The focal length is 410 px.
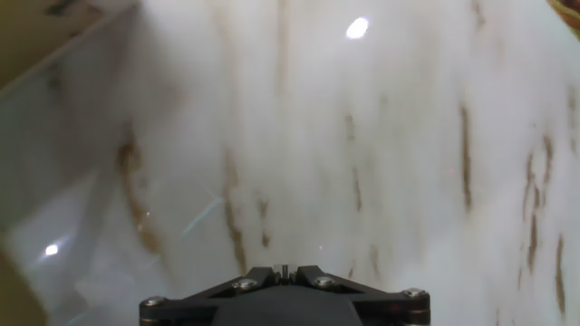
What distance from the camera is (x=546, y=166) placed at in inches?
13.91

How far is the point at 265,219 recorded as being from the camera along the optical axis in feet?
1.106

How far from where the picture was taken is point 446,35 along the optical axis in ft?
1.133

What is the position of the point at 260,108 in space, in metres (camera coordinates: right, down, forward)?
(-0.026, -0.042, 0.336)

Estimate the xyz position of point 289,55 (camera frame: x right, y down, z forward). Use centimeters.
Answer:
(-0.3, -8.5, 33.7)

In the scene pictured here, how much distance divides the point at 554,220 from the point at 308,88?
0.240 m

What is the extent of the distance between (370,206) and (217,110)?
0.149m

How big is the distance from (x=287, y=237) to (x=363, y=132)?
0.354 ft

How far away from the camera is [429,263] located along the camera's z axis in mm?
347

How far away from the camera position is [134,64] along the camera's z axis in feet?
1.076

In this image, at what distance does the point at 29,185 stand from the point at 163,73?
13.6cm

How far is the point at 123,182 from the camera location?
0.329 meters

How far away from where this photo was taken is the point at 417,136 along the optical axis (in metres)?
0.345

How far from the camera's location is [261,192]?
336 mm

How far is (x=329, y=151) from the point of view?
1.116 ft

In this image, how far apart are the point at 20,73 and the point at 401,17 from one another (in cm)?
29.6

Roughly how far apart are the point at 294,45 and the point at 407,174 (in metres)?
0.143

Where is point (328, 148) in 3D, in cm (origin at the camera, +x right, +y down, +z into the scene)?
(3.0, -0.9, 34.0)

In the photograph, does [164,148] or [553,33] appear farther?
[553,33]

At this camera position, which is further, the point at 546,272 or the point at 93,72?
the point at 546,272
